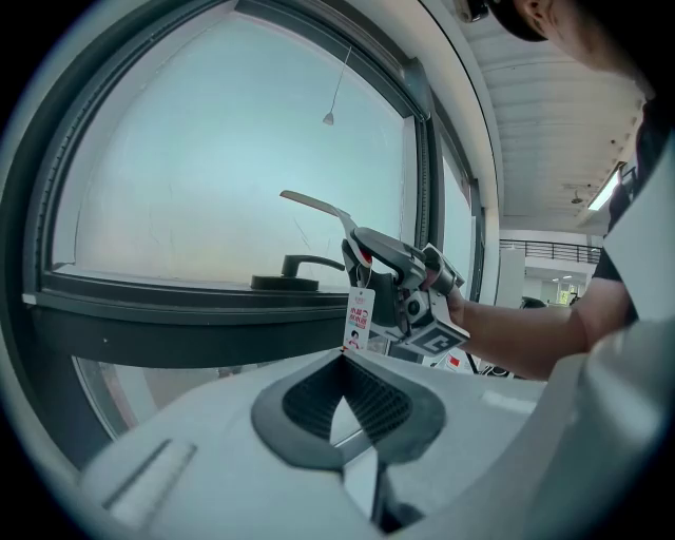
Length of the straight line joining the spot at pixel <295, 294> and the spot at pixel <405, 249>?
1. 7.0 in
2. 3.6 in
1
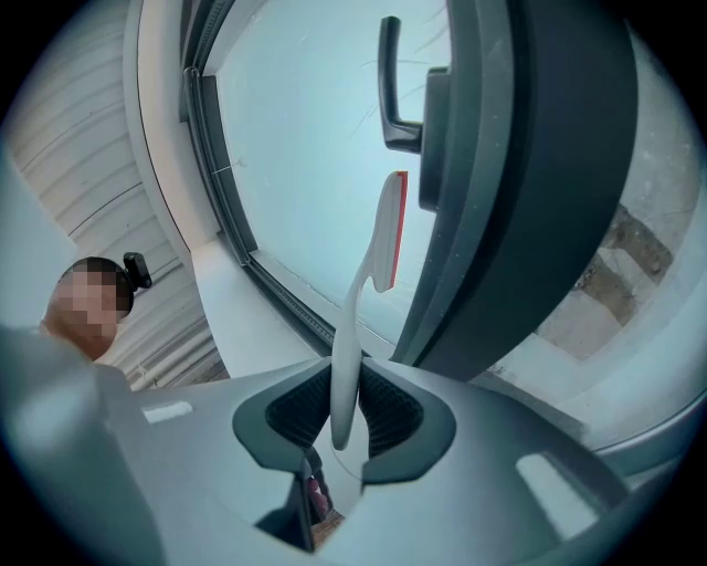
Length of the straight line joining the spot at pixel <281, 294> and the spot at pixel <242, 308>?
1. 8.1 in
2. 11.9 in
1
